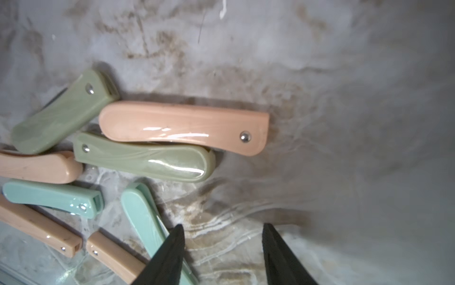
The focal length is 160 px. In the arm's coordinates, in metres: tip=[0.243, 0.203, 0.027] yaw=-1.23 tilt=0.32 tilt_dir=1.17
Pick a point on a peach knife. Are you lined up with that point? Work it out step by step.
Peach knife: pixel (184, 125)
Spot straight below the gripper: (229, 218)
Gap right in the image ≈ -0.022 m
Gap up in the image ≈ 0.060 m
Image right, in the arm's axes = (cos(yaw), sin(yaw)) = (cos(-1.23), sin(-1.23)) = (0.334, -0.942)
Image up, in the arm's axes = (-sin(yaw), cos(yaw)) = (0.942, 0.334)
Move = gap right · image right + gap up · image up = -0.022 · (0.334, -0.942) + 0.060 · (0.942, 0.334) = (0.049, 0.041) m
Goal = tip + move = (0.243, 0.203) + (0.049, 0.041) = (0.292, 0.244) m
Length of the move = √(0.049² + 0.041²) = 0.064 m
Lined up (within 0.02 m)? 0.064 ≥ 0.02, so no
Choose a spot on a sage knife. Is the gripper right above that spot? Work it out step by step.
Sage knife: pixel (145, 157)
Spot straight below the gripper: (229, 218)
Gap right in the image ≈ -0.050 m
Gap up in the image ≈ 0.040 m
Image right, in the arm's axes = (cos(yaw), sin(yaw)) = (cos(-1.23), sin(-1.23)) = (0.334, -0.942)
Image up, in the arm's axes = (-sin(yaw), cos(yaw)) = (0.942, 0.334)
Move = gap right · image right + gap up · image up = -0.050 · (0.334, -0.942) + 0.040 · (0.942, 0.334) = (0.021, 0.060) m
Goal = tip + move = (0.243, 0.203) + (0.021, 0.060) = (0.264, 0.263) m
Length of the move = √(0.021² + 0.060²) = 0.064 m
Lined up (within 0.02 m)? 0.064 ≥ 0.02, so no
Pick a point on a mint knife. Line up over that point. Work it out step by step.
Mint knife: pixel (140, 210)
Spot straight below the gripper: (229, 218)
Gap right in the image ≈ -0.059 m
Gap up in the image ≈ 0.004 m
Image right, in the arm's axes = (cos(yaw), sin(yaw)) = (cos(-1.23), sin(-1.23)) = (0.334, -0.942)
Image up, in the arm's axes = (-sin(yaw), cos(yaw)) = (0.942, 0.334)
Move = gap right · image right + gap up · image up = -0.059 · (0.334, -0.942) + 0.004 · (0.942, 0.334) = (-0.016, 0.057) m
Goal = tip + move = (0.243, 0.203) + (-0.016, 0.057) = (0.227, 0.260) m
Length of the move = √((-0.016)² + 0.057²) = 0.059 m
Lined up already (within 0.02 m)? 0.059 ≥ 0.02, so no
